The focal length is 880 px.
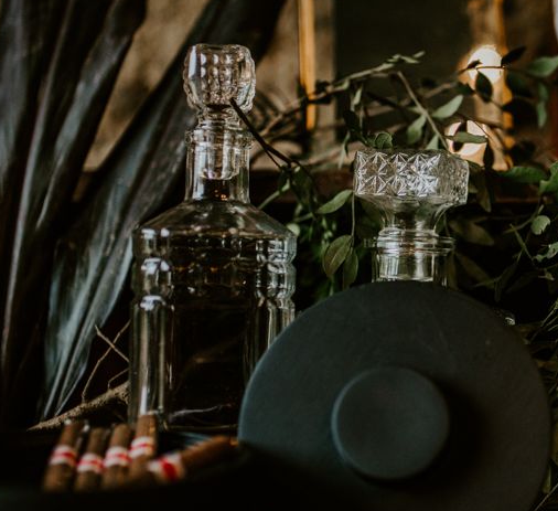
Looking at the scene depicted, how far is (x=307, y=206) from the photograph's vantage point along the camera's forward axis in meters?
0.81

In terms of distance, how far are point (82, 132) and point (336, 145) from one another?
26cm

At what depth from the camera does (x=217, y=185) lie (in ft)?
2.33

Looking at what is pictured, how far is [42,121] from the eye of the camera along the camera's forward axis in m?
0.88

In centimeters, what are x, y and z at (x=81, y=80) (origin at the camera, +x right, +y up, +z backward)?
(-20, 18, -90)

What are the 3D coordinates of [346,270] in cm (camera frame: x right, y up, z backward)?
(6, -1, -75)

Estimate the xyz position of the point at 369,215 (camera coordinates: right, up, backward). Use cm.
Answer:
(8, 4, -79)

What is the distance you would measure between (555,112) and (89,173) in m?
0.53

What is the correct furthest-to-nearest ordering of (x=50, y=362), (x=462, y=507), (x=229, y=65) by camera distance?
(x=50, y=362)
(x=229, y=65)
(x=462, y=507)

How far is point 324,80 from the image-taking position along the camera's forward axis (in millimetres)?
939

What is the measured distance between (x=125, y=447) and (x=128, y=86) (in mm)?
686

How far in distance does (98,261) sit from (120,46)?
223mm

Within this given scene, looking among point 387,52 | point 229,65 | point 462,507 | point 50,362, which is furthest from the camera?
point 387,52

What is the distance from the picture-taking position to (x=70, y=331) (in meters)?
0.84

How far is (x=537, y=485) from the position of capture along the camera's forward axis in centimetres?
56

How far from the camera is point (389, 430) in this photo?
21.5 inches

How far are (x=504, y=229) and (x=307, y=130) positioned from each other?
23cm

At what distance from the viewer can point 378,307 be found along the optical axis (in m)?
0.59

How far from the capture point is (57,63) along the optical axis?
0.89 m

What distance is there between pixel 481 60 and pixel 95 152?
50cm

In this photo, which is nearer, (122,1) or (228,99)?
(228,99)

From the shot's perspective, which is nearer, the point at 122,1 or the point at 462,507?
the point at 462,507

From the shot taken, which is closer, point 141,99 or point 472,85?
point 472,85
